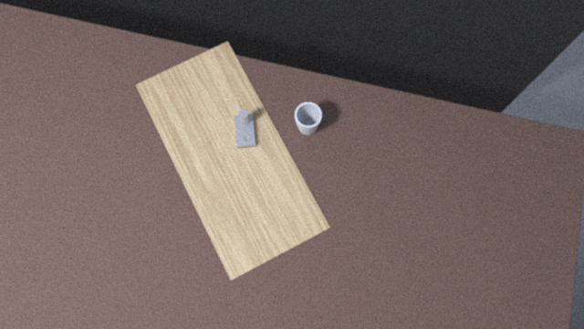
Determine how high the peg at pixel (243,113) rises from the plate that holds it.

~1.9 inches

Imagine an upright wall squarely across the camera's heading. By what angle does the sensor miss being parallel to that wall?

~74 degrees

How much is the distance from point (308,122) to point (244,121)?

~5.9 inches

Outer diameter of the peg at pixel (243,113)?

~0.8 inches

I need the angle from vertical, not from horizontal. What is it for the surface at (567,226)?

~90 degrees

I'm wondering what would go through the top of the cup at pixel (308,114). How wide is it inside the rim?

~2.0 inches

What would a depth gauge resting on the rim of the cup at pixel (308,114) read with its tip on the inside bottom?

~2.9 inches

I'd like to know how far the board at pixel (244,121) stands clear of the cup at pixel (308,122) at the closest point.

~3.8 inches

